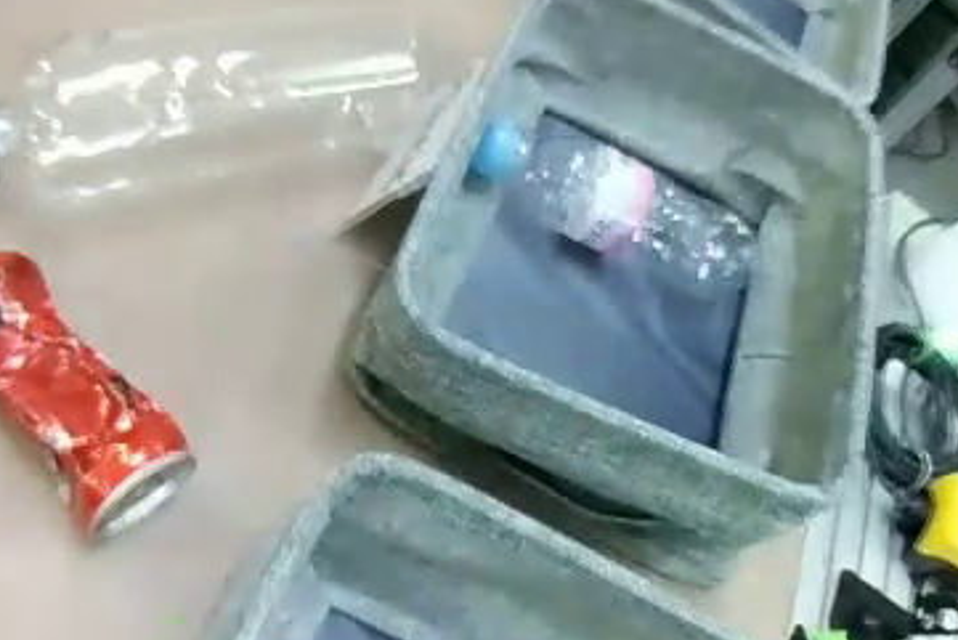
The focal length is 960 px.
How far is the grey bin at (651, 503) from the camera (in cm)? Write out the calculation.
True size: about 22.7 cm
Edge pixels: (436, 175), (869, 388)
Apparent size = sqrt((869 - 436)^2 + (388 - 175)^2) = 483 px
Distance = focal length * true size / apparent size = 960 * 22.7 / 483 = 45.1 cm
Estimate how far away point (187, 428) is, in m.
0.410
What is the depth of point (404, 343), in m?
0.392
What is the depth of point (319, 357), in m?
0.452
